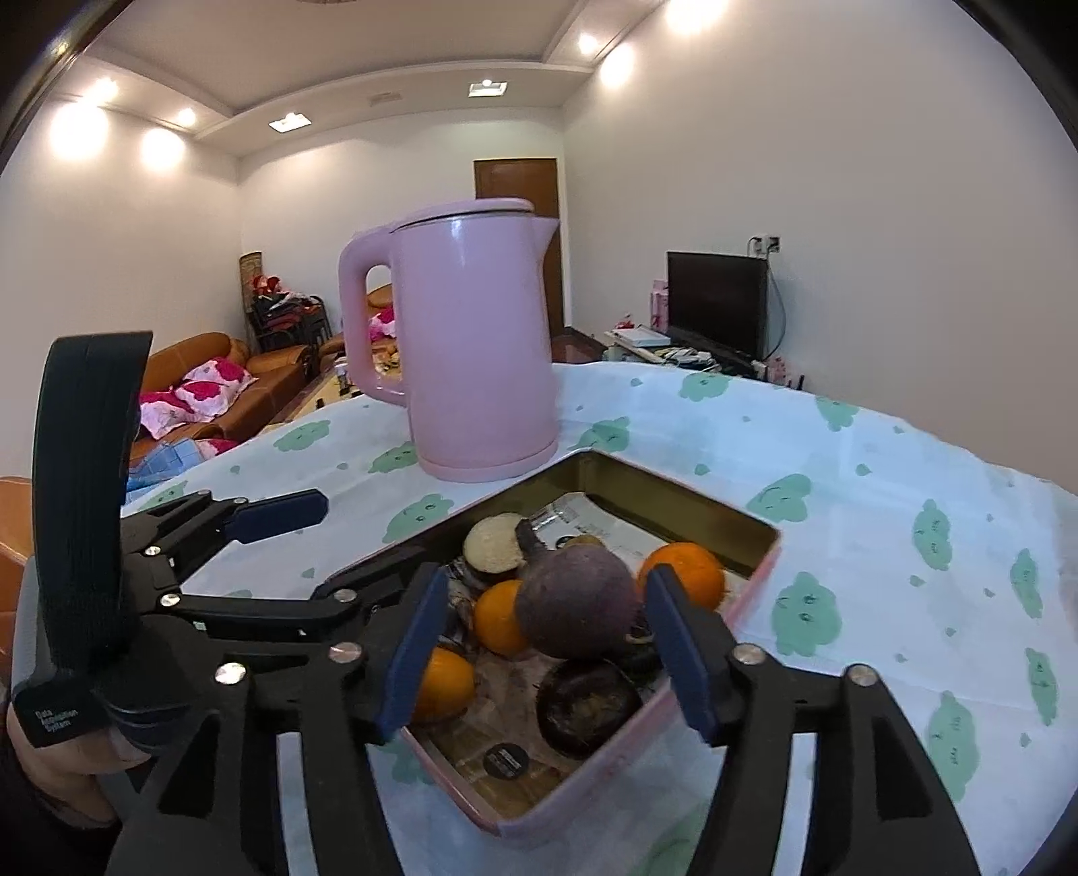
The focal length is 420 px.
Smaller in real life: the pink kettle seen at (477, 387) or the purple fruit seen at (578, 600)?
the purple fruit
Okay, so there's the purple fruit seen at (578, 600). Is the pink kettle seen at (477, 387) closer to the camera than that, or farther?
farther
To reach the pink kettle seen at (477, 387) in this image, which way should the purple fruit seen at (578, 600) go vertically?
up
